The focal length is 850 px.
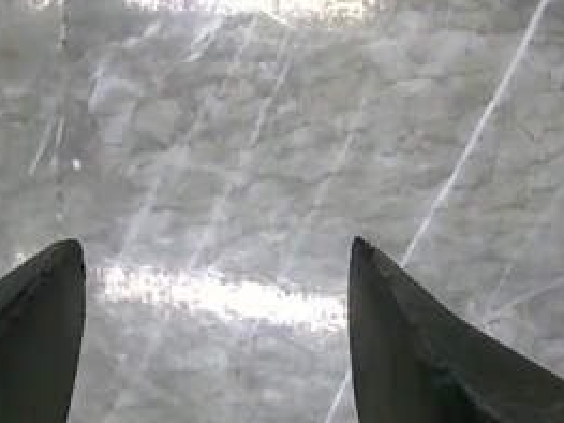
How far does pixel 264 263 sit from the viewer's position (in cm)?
33.5

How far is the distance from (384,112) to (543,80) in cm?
5.7

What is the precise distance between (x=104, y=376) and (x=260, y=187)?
0.360ft

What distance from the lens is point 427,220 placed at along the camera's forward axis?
1.033 feet

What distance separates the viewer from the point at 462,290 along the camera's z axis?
31.6 cm

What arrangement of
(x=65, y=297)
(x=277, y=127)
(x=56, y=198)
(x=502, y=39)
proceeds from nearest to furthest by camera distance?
(x=65, y=297)
(x=502, y=39)
(x=277, y=127)
(x=56, y=198)

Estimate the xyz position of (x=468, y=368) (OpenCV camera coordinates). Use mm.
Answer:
(20, 17, 93)

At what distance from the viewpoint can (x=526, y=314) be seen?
31.0 centimetres

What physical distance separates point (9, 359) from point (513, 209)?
23.4cm

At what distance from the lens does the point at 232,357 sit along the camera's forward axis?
0.345 meters

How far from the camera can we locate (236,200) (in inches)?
13.15

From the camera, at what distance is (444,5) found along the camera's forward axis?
0.301m

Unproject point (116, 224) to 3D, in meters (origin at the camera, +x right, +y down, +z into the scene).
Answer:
(-0.069, 0.005, 0.350)

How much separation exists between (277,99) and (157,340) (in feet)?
0.370

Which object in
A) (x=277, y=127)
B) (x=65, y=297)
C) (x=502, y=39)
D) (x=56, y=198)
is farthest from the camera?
(x=56, y=198)

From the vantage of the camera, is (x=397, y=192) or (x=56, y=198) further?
(x=56, y=198)

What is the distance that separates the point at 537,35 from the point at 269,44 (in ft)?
0.320

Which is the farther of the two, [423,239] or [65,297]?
[423,239]

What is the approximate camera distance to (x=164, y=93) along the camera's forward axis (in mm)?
336

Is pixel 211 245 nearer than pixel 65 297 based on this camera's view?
No

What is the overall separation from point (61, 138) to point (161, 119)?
0.047 metres

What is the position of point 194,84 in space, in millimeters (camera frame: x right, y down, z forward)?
(-35, -50, 332)

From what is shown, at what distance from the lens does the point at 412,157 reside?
31.3 cm
